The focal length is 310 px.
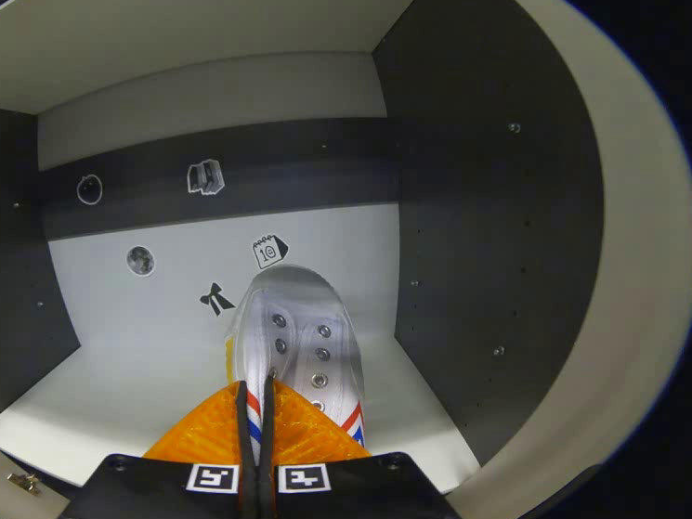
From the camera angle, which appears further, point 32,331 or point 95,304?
point 95,304

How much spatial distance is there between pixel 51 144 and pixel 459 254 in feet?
1.71

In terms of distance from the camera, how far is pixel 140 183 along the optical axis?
0.28 meters

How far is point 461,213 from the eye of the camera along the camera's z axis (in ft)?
0.76

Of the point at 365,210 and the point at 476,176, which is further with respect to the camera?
the point at 365,210

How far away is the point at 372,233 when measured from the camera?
0.37 metres

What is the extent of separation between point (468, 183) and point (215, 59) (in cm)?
32.4

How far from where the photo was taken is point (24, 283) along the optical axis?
8.14 inches

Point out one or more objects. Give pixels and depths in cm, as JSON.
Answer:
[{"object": "white shoe", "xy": [300, 348], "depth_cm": 15.6}]

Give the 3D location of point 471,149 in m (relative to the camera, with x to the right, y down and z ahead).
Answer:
(0.101, -0.090, 0.197)

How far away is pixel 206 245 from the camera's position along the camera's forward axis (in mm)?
324

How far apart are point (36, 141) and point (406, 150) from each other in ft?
1.67

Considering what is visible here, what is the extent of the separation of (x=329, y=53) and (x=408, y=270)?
0.32 metres

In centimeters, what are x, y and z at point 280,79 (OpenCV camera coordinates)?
(-6.0, -24.5, 29.0)

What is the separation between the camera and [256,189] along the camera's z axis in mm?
320

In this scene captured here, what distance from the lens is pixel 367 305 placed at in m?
0.39

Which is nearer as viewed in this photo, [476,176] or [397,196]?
[476,176]

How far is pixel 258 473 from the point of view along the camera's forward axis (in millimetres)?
64
